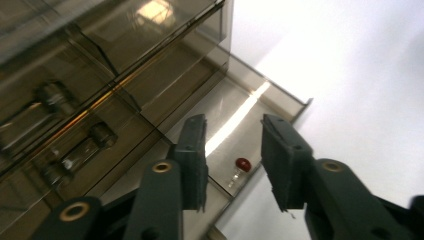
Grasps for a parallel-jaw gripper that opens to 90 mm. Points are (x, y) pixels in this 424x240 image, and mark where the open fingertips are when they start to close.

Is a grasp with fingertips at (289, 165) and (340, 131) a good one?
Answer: No

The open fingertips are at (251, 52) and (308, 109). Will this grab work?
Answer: No

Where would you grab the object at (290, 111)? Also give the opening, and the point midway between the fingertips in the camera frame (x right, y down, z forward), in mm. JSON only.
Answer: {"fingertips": [[261, 106], [294, 92]], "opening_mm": 30, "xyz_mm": [51, -16, 166]}

